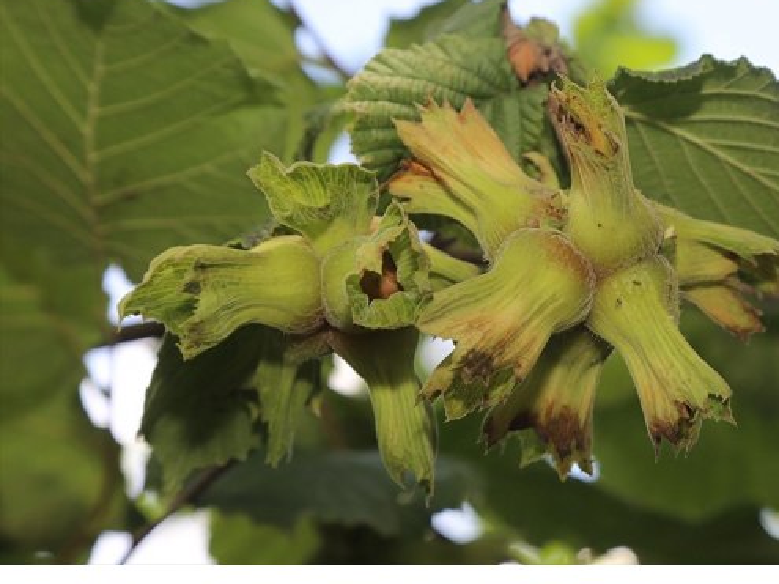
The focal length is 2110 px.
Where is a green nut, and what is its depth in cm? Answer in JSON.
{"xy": [230, 292], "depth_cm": 39.0}
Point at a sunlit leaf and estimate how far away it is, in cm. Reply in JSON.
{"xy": [765, 169], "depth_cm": 46.4}
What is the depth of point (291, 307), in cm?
39.5
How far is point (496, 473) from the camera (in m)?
0.69
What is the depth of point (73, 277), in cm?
60.4
